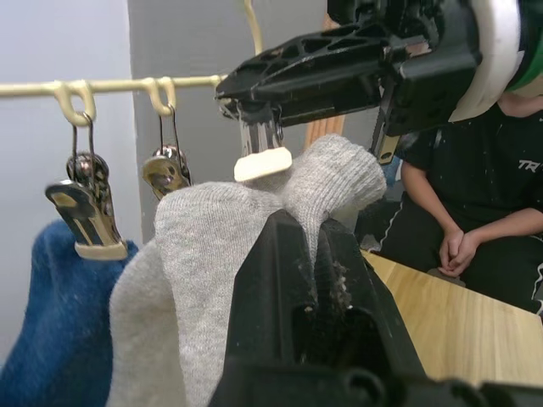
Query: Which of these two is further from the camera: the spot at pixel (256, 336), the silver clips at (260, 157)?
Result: The silver clips at (260, 157).
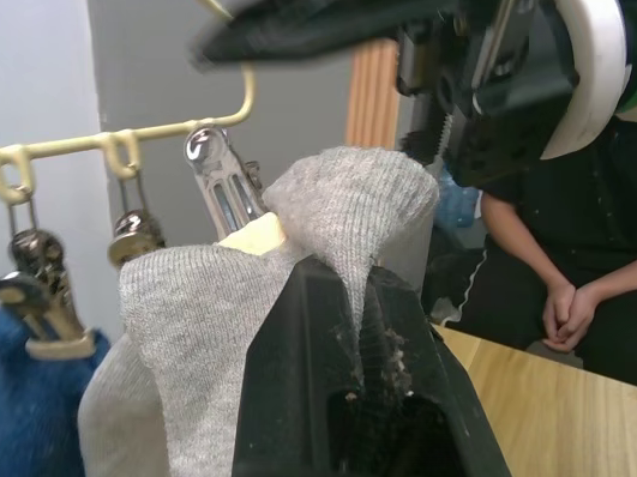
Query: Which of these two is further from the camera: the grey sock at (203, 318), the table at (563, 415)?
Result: The table.
